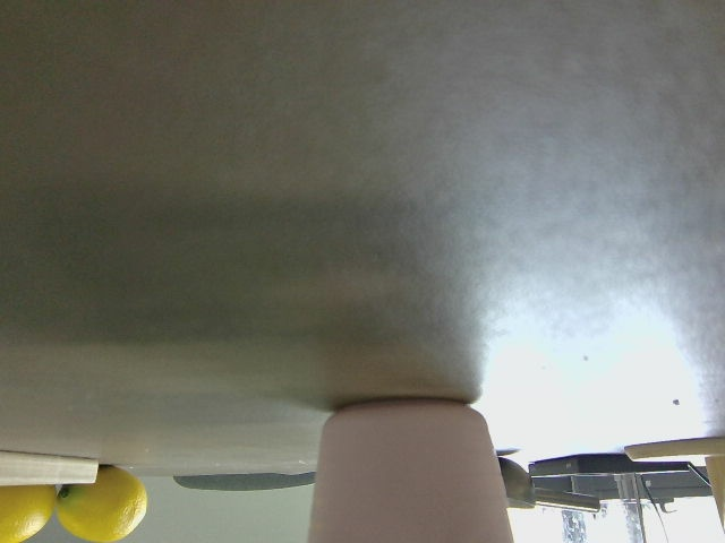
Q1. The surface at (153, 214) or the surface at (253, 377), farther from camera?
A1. The surface at (253, 377).

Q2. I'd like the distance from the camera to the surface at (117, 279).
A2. Approximately 6.5cm.

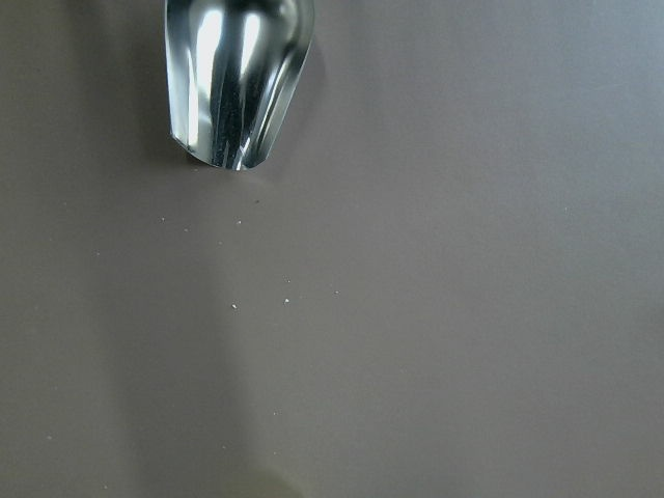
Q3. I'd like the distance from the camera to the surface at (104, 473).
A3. Approximately 36.2cm.

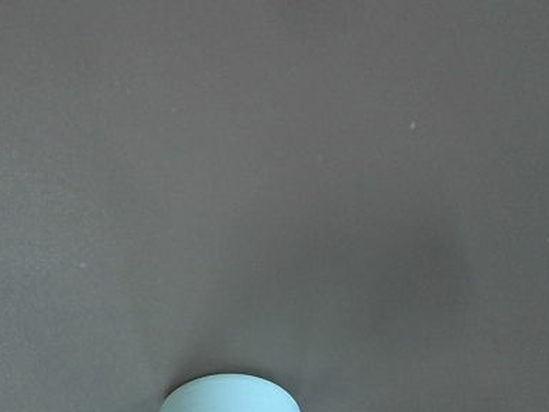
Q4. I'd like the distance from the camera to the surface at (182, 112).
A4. Approximately 18.5cm.

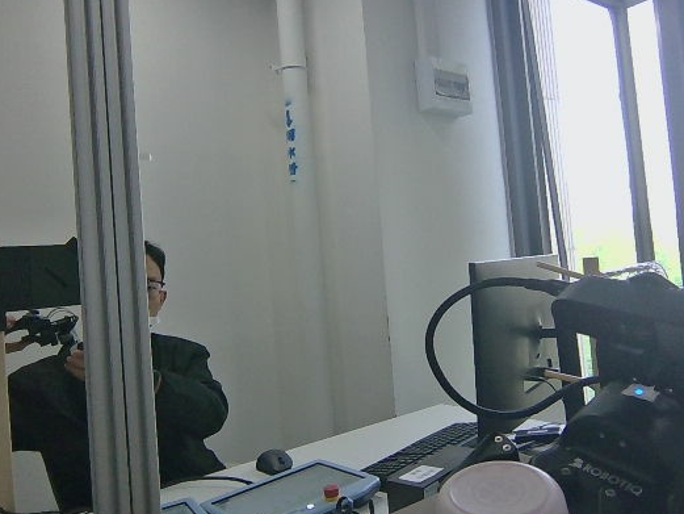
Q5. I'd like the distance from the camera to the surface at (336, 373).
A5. Approximately 274.0cm.

